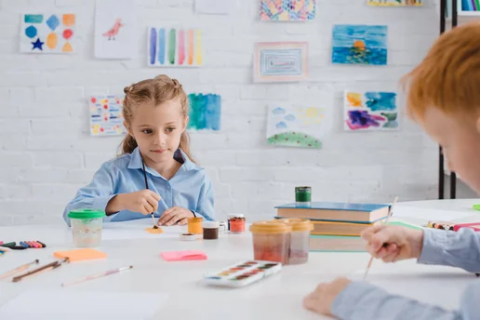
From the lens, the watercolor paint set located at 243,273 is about 162.6 cm away.
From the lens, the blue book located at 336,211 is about 188.3 cm away.
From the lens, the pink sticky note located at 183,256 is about 181.4 cm away.
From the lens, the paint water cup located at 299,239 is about 175.4 cm away.
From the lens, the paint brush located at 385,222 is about 190.3 cm away.
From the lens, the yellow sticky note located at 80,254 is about 184.4 cm away.
